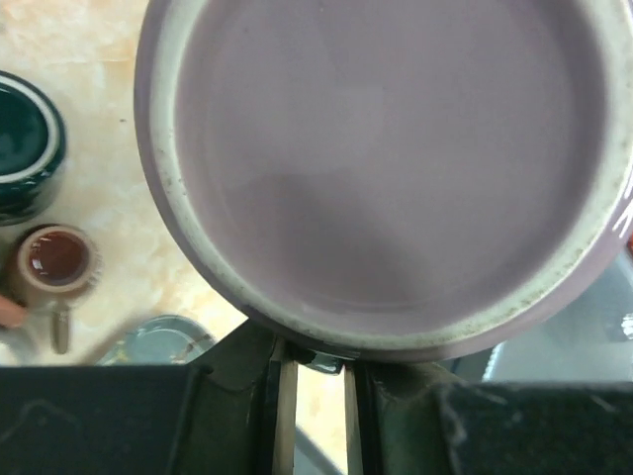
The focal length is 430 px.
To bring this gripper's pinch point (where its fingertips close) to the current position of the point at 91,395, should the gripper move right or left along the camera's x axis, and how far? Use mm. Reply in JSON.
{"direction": "left", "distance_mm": 18}

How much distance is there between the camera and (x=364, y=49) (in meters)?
0.08

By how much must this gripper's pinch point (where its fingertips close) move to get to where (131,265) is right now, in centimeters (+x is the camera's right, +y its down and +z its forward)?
(-16.0, 0.5, 21.7)

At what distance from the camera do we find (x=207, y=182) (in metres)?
0.09

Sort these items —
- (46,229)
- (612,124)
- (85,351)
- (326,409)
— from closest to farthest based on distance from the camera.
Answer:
(612,124) < (46,229) < (85,351) < (326,409)

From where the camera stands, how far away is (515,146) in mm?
76

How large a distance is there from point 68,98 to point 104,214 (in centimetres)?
10.3

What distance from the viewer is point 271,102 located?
0.275 feet

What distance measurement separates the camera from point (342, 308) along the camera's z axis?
8.6 centimetres

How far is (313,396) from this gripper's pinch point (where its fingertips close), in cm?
33.0

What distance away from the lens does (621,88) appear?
0.217 feet

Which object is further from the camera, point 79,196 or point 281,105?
point 79,196

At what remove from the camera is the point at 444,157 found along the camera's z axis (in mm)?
79

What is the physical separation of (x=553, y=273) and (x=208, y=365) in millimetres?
62

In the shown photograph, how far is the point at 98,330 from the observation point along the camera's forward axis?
1.127 feet

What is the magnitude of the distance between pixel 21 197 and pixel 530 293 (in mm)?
302

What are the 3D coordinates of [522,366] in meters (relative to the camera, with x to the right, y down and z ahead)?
(0.316, 0.198, 0.650)

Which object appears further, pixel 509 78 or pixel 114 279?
pixel 114 279

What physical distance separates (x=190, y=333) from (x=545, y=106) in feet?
1.17

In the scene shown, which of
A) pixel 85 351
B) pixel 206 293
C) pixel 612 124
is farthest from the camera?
pixel 206 293

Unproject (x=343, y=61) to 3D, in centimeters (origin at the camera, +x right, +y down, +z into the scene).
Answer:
(0.5, -3.3, 8.0)

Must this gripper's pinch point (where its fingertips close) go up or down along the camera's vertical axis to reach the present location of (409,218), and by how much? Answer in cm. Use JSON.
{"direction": "up", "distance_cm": 2.3}

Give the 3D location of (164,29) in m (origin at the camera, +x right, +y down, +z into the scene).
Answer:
(-0.028, -0.038, 0.077)

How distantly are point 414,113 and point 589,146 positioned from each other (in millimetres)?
30

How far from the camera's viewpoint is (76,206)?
35.0 cm

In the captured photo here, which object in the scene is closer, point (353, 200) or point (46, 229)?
point (353, 200)

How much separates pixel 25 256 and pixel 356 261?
24.7cm
